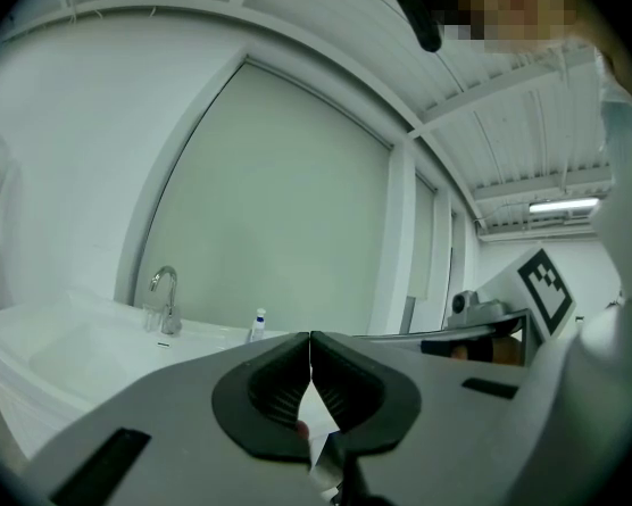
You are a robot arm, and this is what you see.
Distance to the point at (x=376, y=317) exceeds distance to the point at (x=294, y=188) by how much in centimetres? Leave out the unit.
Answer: 28
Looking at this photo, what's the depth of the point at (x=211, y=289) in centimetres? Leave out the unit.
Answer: 74
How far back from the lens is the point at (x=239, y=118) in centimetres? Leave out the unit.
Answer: 81
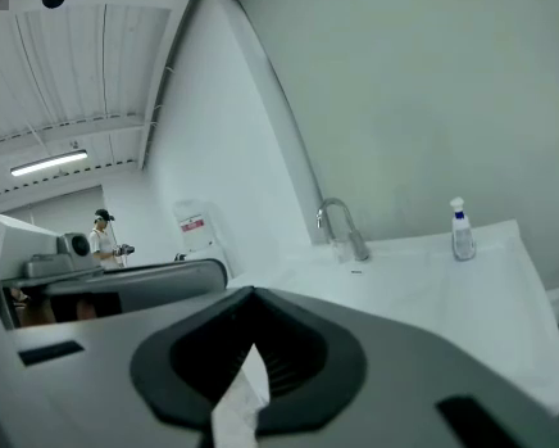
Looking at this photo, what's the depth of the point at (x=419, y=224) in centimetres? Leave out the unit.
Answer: 69
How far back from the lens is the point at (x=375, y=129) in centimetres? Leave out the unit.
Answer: 68
